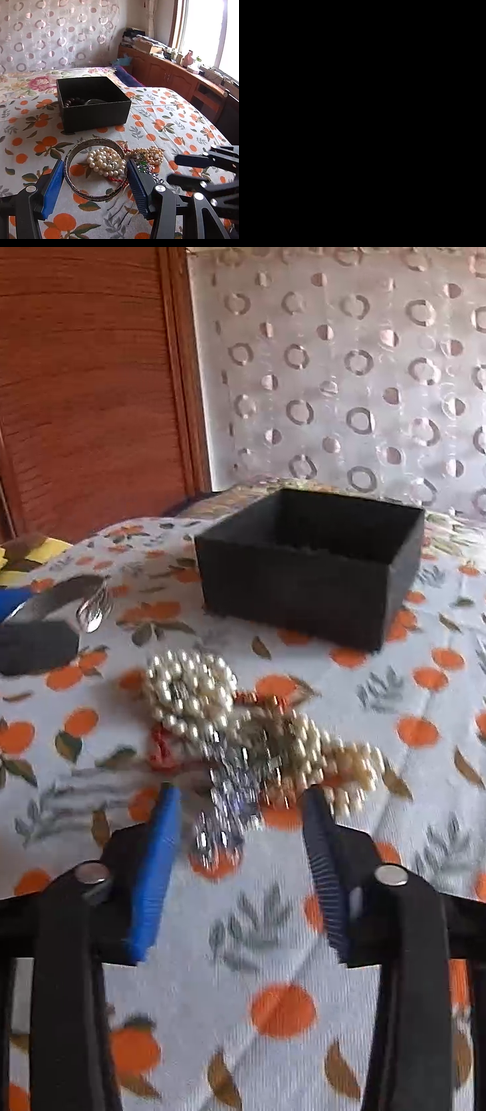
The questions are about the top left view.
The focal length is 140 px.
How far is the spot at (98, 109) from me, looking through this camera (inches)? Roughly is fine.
9 inches
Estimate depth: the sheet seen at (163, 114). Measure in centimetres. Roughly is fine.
36 centimetres
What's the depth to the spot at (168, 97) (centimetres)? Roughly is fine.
47 centimetres
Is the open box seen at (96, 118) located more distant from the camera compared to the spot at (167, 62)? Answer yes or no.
no
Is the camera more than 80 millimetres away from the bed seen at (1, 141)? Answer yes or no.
yes
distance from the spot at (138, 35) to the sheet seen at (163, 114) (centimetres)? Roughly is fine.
182 centimetres
